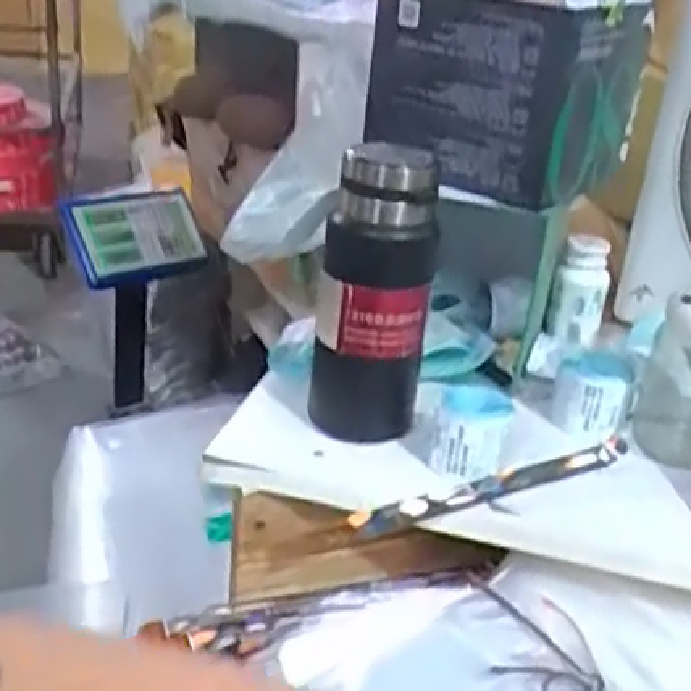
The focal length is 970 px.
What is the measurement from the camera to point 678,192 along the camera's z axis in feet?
2.757

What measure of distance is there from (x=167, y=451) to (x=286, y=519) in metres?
0.558

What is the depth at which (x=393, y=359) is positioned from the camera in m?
0.694

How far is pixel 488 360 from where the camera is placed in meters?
0.827

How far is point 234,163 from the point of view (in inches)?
61.56

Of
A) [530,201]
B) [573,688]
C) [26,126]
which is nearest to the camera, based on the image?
[573,688]

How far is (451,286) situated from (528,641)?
351mm

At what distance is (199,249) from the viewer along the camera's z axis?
1714 mm

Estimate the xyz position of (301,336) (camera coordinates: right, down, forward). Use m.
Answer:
(-0.038, -0.007, 0.819)

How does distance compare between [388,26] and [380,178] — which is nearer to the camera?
[380,178]

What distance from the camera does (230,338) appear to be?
2.191 m

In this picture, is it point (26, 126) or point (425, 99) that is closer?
point (425, 99)

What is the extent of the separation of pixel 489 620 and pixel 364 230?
0.905ft

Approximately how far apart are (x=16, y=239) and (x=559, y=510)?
177.7 centimetres

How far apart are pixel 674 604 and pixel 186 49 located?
1662mm

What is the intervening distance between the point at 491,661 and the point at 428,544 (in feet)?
0.547

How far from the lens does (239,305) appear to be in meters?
2.170

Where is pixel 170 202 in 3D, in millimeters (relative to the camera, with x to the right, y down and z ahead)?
(-288, -235, 1586)

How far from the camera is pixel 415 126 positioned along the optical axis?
777 mm

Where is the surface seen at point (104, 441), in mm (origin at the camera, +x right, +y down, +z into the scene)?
(-311, 124, 1244)

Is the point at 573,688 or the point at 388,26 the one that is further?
the point at 388,26

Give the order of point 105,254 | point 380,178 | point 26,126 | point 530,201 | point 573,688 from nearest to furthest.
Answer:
point 573,688 < point 380,178 < point 530,201 < point 105,254 < point 26,126

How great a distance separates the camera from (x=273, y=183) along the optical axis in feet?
4.627
